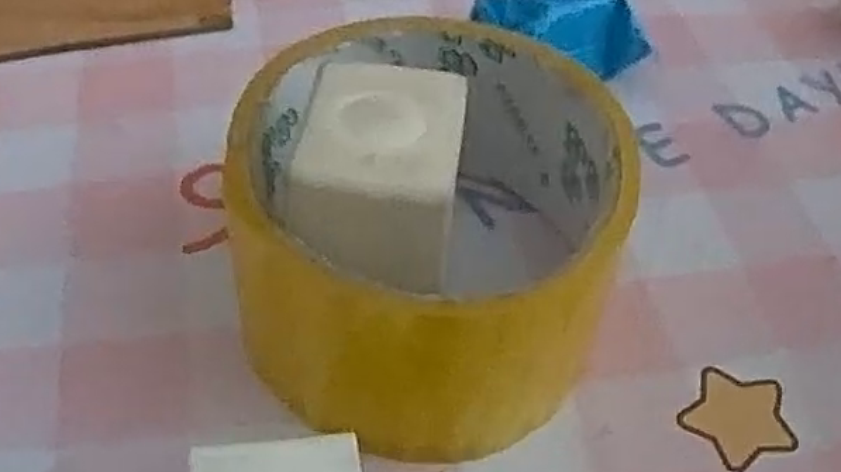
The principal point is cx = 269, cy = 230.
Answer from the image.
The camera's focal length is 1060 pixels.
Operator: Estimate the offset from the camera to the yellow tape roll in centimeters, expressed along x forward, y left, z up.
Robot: 17.5, -2.8, -1.3
